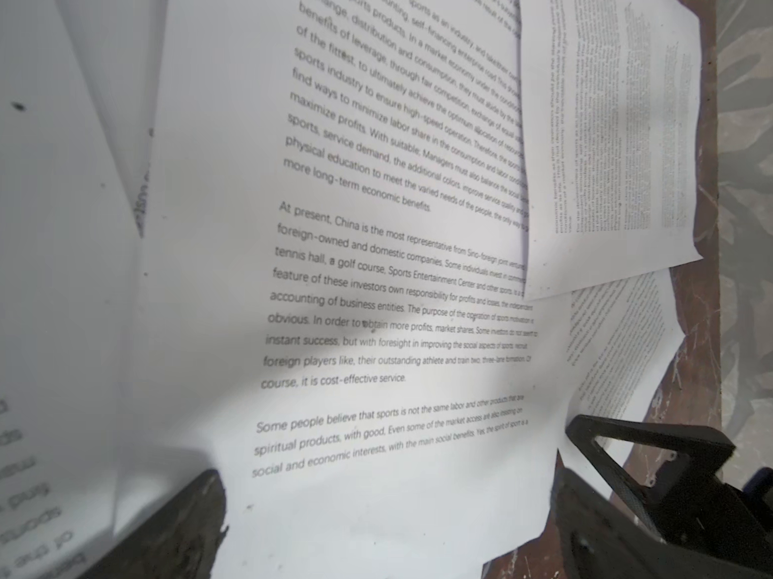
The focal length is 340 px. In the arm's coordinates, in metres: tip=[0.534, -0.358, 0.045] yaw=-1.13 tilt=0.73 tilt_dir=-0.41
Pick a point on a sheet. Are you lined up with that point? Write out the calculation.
Sheet: pixel (611, 54)
Where the gripper would land if lowered straight down: (338, 452)
Error right in the image ~ 0.192 m
Error up in the image ~ 0.195 m
Image right, in the arm's axes = (cos(yaw), sin(yaw)) = (cos(-1.13), sin(-1.13)) = (0.427, -0.904)
Image up, in the arm's axes = (-sin(yaw), cos(yaw)) = (0.904, 0.427)
Move = error right * image right + error up * image up = 0.192 * (0.427, -0.904) + 0.195 * (0.904, 0.427) = (0.258, -0.090) m
Goal = tip + move = (0.534, -0.358) + (0.258, -0.090) = (0.792, -0.448) m
Length of the move = sqrt(0.258**2 + (-0.090)**2) = 0.273 m
Lined up (within 0.02 m)? 0.273 >= 0.02, so no
